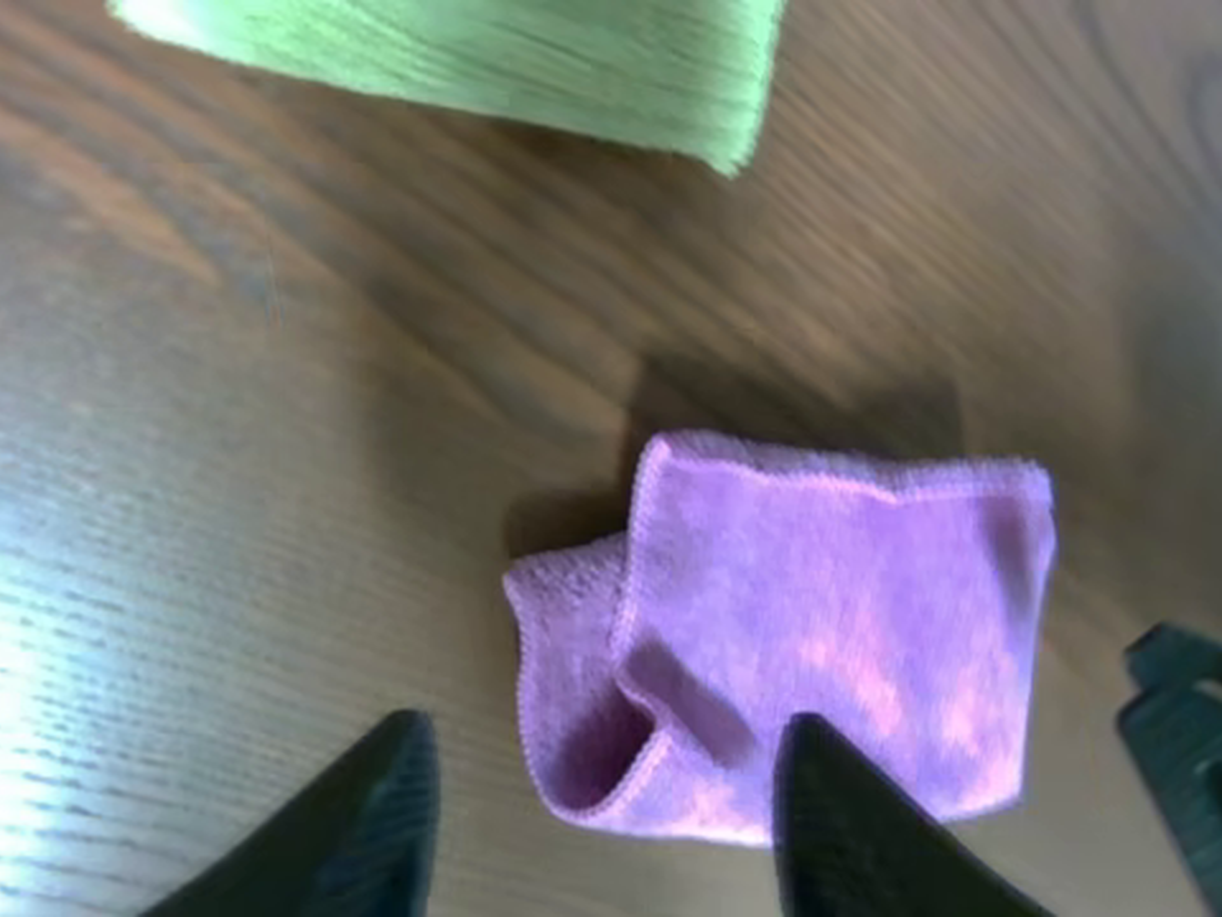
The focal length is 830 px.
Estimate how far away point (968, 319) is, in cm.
29.7
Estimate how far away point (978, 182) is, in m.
0.29
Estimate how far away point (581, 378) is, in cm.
23.6
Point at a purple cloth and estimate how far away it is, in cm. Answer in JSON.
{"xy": [821, 582], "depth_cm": 23.2}
